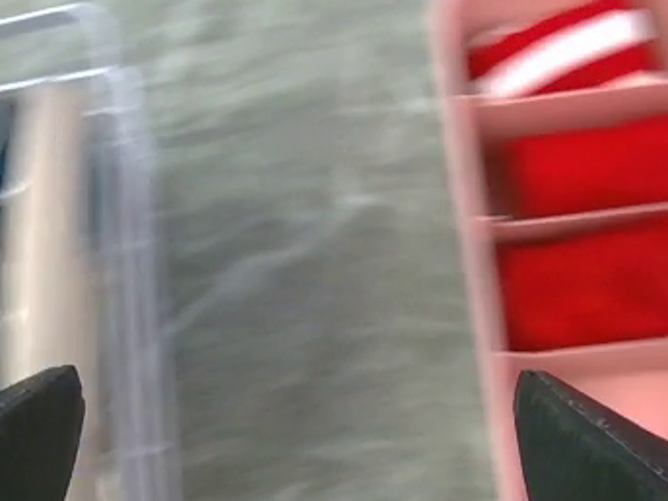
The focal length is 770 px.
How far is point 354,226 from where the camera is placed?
421 mm

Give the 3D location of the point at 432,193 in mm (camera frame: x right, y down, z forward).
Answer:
(53, -31, 422)

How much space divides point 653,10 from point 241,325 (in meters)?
0.256

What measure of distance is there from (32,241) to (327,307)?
0.699 feet

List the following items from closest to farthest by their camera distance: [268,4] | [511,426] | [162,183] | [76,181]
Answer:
1. [76,181]
2. [511,426]
3. [162,183]
4. [268,4]

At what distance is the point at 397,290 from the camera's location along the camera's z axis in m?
0.407

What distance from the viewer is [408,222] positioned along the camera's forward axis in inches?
16.46

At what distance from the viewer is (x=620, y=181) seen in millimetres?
347

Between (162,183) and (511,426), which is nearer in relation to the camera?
(511,426)

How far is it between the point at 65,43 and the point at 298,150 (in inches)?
6.68

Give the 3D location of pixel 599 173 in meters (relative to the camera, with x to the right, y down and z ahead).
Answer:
(0.119, -0.034, 0.349)

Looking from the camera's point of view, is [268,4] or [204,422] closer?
[204,422]

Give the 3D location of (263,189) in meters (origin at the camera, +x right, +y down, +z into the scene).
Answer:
(-0.040, -0.034, 0.434)

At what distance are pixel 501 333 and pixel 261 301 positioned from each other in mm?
138

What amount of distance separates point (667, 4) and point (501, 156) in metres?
0.103

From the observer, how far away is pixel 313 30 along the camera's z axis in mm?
464

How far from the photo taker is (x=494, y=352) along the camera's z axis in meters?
0.309

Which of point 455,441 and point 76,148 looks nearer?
point 76,148

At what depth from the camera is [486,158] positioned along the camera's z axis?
0.384 m

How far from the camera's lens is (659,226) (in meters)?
0.330

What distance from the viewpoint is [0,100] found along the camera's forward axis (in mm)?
357

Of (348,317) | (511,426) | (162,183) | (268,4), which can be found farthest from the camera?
(268,4)

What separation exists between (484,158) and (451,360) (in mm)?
103
